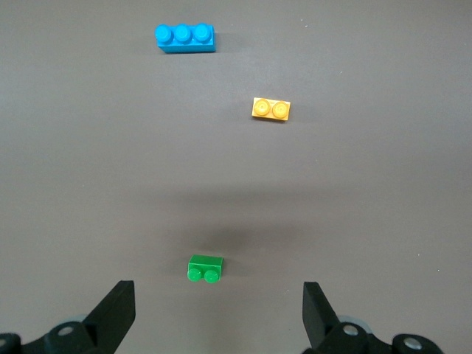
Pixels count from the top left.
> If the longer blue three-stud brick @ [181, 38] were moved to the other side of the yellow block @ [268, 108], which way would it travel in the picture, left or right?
right
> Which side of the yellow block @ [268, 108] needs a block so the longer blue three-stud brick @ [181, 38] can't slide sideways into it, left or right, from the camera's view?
left
